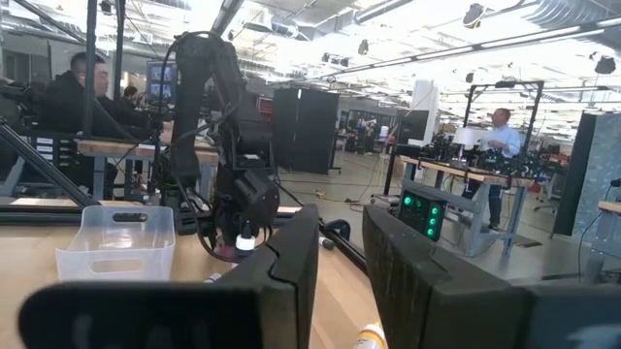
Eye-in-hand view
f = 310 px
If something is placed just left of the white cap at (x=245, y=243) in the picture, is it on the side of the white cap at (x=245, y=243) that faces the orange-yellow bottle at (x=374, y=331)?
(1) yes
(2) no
(2) no
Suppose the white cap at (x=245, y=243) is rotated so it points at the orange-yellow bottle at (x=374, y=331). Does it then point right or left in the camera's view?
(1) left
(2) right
(2) right
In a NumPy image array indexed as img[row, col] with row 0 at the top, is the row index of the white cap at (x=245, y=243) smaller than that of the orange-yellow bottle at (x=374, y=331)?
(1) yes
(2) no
(1) yes
